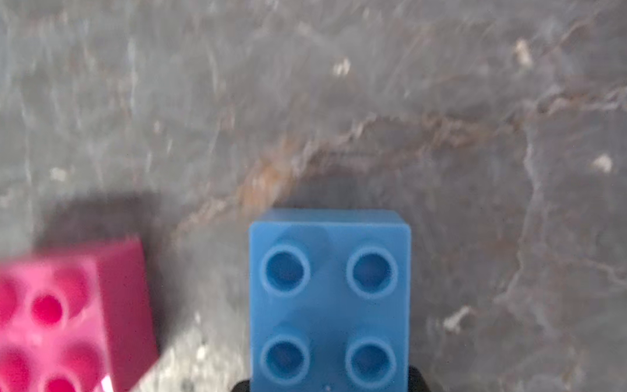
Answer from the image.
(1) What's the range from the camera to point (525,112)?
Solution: 3.5 in
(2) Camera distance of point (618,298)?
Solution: 3.6 in
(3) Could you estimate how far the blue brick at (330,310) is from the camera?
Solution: 3.0 in
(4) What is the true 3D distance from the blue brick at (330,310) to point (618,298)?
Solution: 2.7 in
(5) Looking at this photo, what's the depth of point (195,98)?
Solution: 3.8 in
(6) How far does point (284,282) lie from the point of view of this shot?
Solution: 3.1 in
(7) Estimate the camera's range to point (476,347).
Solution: 3.8 in
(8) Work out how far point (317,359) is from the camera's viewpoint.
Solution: 3.1 in
